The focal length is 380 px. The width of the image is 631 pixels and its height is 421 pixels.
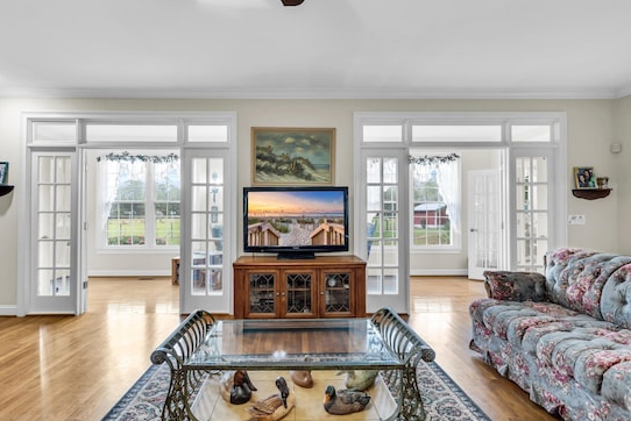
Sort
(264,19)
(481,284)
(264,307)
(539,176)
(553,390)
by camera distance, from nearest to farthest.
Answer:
(553,390) → (264,19) → (264,307) → (539,176) → (481,284)

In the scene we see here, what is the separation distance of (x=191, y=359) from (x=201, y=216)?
8.97 ft

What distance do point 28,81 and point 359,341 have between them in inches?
167

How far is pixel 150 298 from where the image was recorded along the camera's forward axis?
5184 millimetres

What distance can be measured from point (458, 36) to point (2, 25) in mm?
3509

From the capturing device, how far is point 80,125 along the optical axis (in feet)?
13.9

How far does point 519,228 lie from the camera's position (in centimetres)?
458

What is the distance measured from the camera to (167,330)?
146 inches

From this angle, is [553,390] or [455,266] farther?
[455,266]

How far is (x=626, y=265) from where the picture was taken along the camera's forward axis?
8.54 ft

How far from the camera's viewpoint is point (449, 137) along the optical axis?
4654 mm

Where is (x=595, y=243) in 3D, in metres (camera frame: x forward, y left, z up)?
(4.51, -3.16, -0.38)

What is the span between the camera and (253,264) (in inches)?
149

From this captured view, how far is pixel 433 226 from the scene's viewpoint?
732 centimetres

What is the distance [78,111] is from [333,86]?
2891mm

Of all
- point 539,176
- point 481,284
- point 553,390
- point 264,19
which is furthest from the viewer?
point 481,284

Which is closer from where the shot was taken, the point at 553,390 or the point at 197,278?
the point at 553,390

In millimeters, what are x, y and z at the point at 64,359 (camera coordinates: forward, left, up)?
(2920, 1999, -1192)

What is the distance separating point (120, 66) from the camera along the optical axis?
11.7 ft

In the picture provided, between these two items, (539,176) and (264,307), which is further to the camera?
(539,176)

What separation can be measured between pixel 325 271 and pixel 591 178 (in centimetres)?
321

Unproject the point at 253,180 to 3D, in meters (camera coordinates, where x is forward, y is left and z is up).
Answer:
(4.31, 0.71, 0.33)

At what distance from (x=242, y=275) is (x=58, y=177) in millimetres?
2488
